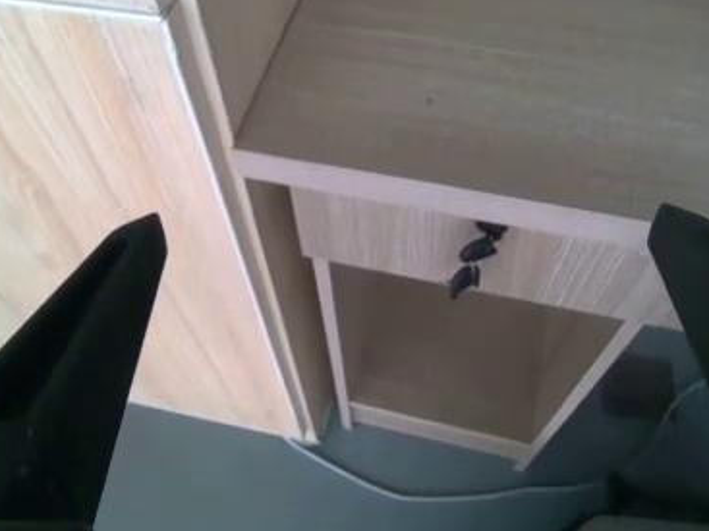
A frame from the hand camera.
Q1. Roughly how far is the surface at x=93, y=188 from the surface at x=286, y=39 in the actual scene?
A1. approximately 17.5 cm

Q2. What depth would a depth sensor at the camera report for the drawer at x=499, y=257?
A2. approximately 45.0 cm

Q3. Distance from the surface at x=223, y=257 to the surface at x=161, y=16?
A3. approximately 22.6 cm

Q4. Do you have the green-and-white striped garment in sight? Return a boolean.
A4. false

